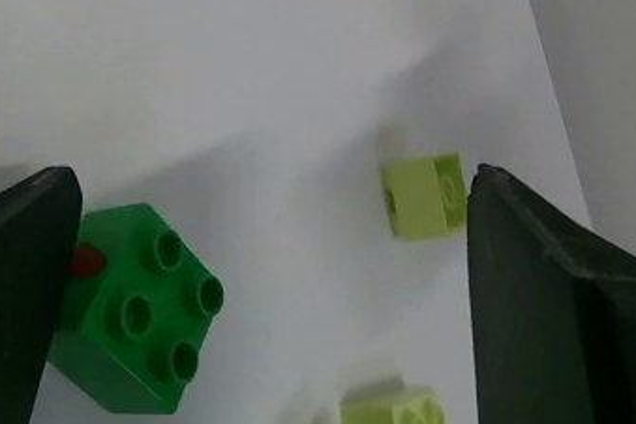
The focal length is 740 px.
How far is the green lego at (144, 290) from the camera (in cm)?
15.3
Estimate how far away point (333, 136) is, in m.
0.26
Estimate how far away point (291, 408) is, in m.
0.21
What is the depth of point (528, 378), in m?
0.10
